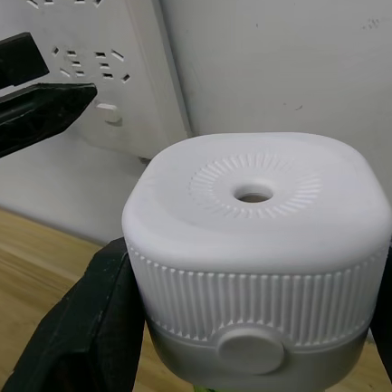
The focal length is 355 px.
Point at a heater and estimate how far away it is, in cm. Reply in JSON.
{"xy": [253, 249], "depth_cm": 6.1}
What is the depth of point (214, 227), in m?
0.065
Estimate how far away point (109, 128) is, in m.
0.264
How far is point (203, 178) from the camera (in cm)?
8.4
